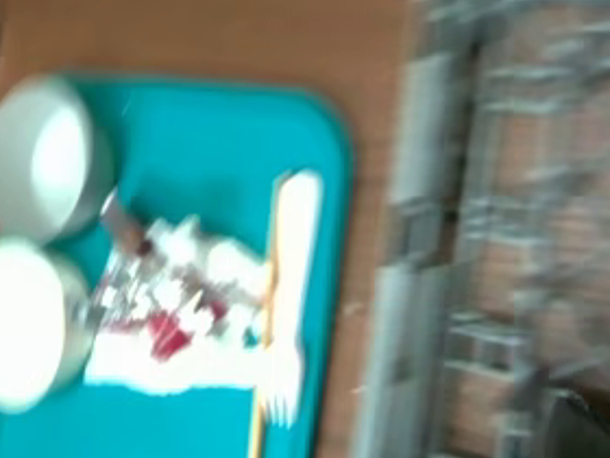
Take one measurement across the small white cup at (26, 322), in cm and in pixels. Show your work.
True size ≈ 12.2 cm
Opposite edges: (26, 243), (26, 408)
Size in the image = 408 - 243 = 165 px
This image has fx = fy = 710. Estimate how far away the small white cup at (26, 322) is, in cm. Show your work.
Distance from the camera = focal length × true size / size in the image = 710 × 12.2 / 165 = 52.5 cm
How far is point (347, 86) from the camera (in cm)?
45.3
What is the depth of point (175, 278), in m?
0.455
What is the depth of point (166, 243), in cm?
46.3
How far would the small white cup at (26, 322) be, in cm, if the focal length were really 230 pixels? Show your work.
Distance from the camera = focal length × true size / size in the image = 230 × 12.2 / 165 = 17.0 cm
